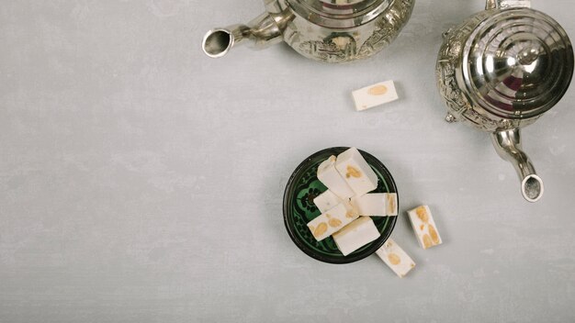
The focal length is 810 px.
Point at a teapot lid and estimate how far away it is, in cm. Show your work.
Position in the image: (517, 63)
Edges: (477, 103), (558, 24)
Apparent size = √((558 - 477)² + (103 - 24)²) = 113 px
Physical size ≈ 10.5 cm
Depth = focal length × physical size / apparent size = 810 × 10.5 / 113 = 75.3 cm
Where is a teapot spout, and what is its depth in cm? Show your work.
Position in the image: (247, 34)
Edges: (202, 47), (292, 18)
Apparent size = √((292 - 202)² + (47 - 18)²) = 95 px
Physical size ≈ 8.6 cm
Depth = focal length × physical size / apparent size = 810 × 8.6 / 95 = 73.3 cm
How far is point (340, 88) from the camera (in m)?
0.860
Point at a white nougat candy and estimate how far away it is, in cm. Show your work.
Position in the image: (355, 235)
Edges: (337, 246), (375, 225)
Apparent size = √((375 - 337)² + (246 - 225)²) = 43 px
Physical size ≈ 4.4 cm
Depth = focal length × physical size / apparent size = 810 × 4.4 / 43 = 82.9 cm
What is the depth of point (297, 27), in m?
0.747
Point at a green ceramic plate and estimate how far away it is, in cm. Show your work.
Position in the image: (309, 210)
Edges: (284, 194), (392, 228)
Apparent size = √((392 - 284)² + (228 - 194)²) = 113 px
Physical size ≈ 11.9 cm
Depth = focal length × physical size / apparent size = 810 × 11.9 / 113 = 85.3 cm
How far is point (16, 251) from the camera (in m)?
0.884
